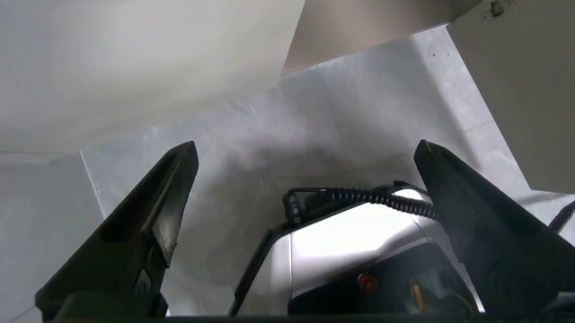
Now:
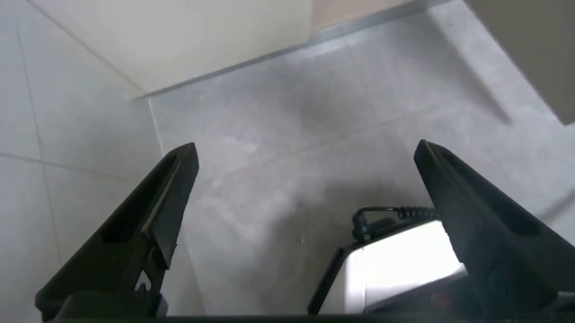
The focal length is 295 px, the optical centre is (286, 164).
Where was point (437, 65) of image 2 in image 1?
[414, 104]
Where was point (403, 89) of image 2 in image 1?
[376, 131]
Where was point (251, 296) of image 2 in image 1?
out of view
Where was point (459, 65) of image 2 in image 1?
[436, 104]
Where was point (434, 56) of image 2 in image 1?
[411, 92]
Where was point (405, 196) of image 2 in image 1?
hidden
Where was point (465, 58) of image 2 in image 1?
[444, 96]
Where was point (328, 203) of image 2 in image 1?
hidden
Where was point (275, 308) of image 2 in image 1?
out of view
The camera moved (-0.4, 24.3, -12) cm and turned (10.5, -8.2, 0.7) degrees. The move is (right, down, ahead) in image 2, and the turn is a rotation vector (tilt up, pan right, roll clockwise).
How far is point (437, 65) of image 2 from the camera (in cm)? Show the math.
In image 1: (414, 104)
Lens distortion: small
Corrected for the turn = (414, 104) rotated by (-10.5, 8.2, -0.7) degrees = (464, 155)
Shift in y = 155 − 65 = 90 px
Pixels from centre = 155 − 164 = -9 px
Depth = (focal length × move down − pixels from centre × move ahead) / shift = (295 × 24.3 − (-9) × (-12)) / 90 = (7168.5 − 108) / 90 = 7060.5 / 90 = 78.5 cm
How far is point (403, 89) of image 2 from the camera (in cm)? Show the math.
In image 1: (376, 131)
Lens distortion: small
Corrected for the turn = (376, 131) rotated by (-10.5, 8.2, -0.7) degrees = (424, 184)
Shift in y = 184 − 89 = 95 px
Pixels from centre = 184 − 164 = 20 px
Depth = (focal length × move down − pixels from centre × move ahead) / shift = (295 × 24.3 − 20 × (-12)) / 95 = (7168.5 − (-240)) / 95 = 7408.5 / 95 = 78.0 cm
